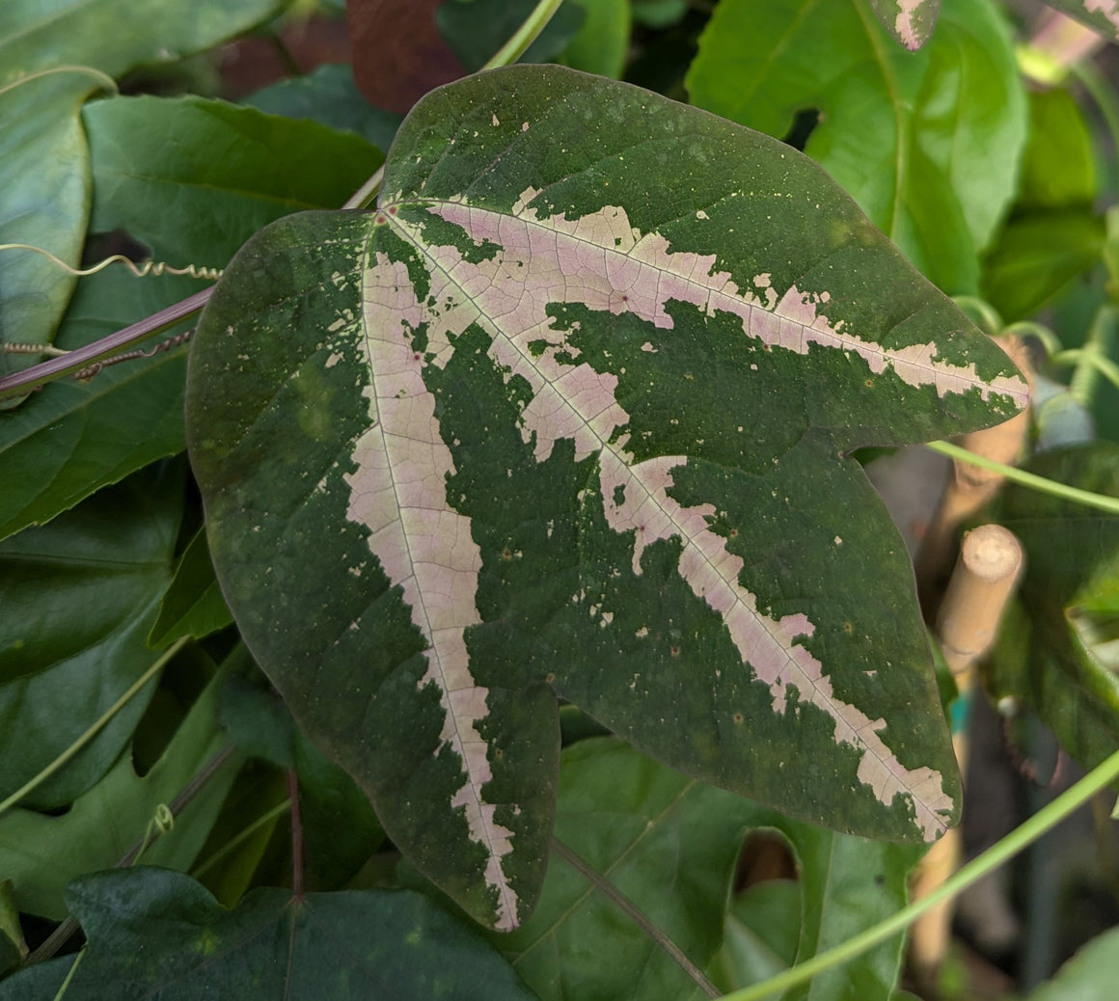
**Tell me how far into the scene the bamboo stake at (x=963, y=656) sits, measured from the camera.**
Roughly 0.168 m

